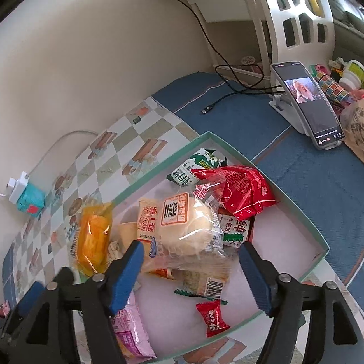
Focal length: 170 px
(1) What is the Euclidean distance between the pink packet at pixel (128,327) and the blue table at pixel (327,196)?
Solution: about 29.6cm
(2) I need to know which of the red packet at pixel (240,187) and the wrapped round bun at pixel (184,227) is farther from the camera.
Solution: the red packet
(3) the orange cake packet at pixel (93,244) further from lens than the spot at pixel (67,76)
Answer yes or no.
Solution: no
(4) From this vantage point, how far off is the blue table at pixel (327,196)?
Solution: about 16.7cm
